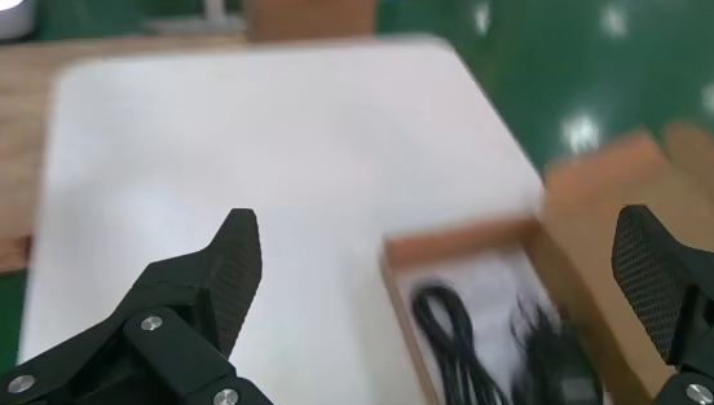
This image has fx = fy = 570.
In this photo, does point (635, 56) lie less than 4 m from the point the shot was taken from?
Yes
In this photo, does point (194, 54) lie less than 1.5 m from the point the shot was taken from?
Yes
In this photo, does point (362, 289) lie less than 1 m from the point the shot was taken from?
Yes
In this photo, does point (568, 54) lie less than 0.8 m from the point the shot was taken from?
No
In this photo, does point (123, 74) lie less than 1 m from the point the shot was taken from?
Yes
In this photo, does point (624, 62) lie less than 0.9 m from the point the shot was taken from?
No
